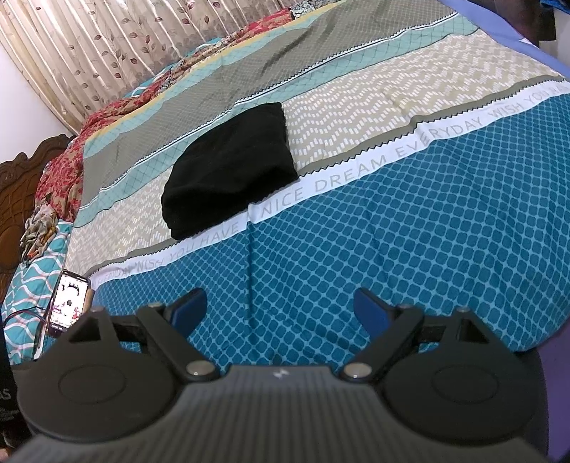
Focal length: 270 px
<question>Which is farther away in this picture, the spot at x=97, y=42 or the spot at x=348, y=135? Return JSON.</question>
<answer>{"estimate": "spot at x=97, y=42"}</answer>
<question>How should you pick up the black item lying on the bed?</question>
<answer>Pinch a raised fold or edge between my fingers and lift it gently, since it looks soft and could sag.</answer>
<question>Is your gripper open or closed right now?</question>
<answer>My gripper is open, with a clear gap between its fingers.</answer>
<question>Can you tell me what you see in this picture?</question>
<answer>I see a black, soft-looking item on a bed with a striped quilt in blue, white and grey, with patterned bedding and a pleated curtain behind it, a phone-like device at the left, and my black gripper in front.</answer>
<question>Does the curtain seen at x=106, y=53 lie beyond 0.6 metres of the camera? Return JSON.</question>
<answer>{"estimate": true}</answer>
